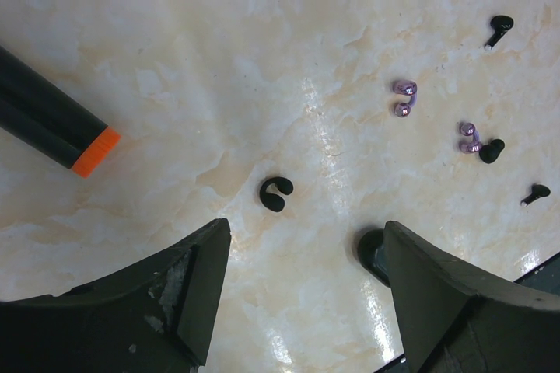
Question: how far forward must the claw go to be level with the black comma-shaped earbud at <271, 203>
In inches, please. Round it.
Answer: 3

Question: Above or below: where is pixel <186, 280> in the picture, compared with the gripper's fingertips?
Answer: Below.

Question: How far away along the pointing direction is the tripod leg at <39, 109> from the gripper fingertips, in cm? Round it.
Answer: 6

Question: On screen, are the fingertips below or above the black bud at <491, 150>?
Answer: Below.

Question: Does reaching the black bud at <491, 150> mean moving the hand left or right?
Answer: right

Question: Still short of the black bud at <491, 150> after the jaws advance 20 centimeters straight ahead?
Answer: No.

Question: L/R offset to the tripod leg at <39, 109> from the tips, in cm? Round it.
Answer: left by 14

